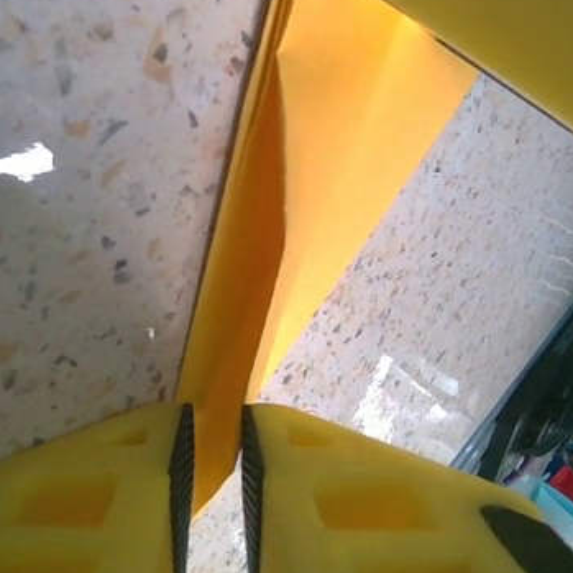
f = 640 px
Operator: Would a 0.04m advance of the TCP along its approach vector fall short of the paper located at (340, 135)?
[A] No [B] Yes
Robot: A
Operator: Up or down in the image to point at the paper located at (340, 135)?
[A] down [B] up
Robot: B
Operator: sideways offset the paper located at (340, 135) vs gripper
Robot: right 0.019m
